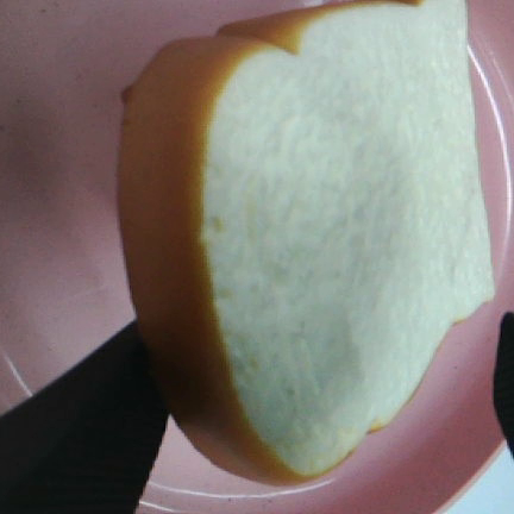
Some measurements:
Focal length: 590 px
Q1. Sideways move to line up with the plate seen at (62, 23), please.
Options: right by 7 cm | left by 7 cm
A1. left by 7 cm

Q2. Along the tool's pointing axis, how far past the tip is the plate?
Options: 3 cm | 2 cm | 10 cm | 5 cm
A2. 5 cm

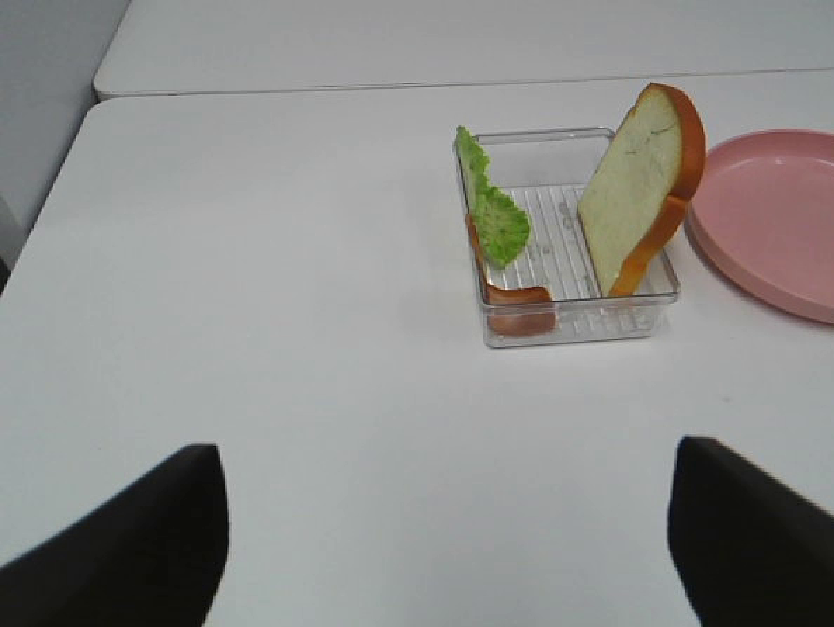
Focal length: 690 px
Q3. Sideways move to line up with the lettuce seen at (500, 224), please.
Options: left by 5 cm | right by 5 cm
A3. right by 5 cm

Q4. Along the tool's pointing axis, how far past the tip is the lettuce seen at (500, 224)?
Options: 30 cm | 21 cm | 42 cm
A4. 42 cm

